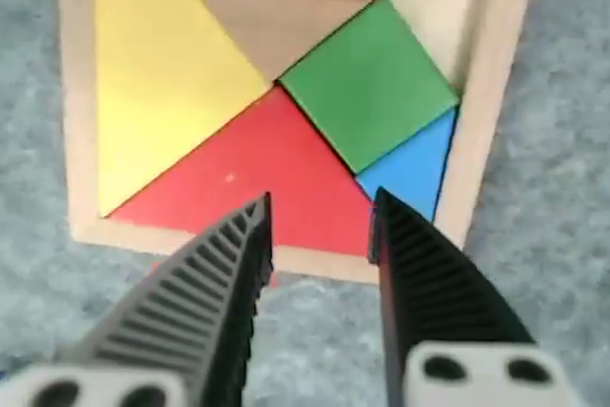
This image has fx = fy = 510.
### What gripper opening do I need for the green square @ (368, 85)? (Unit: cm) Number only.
3.5

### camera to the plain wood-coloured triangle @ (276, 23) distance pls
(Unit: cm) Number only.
13.5

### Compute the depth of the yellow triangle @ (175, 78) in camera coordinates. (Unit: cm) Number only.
14.2

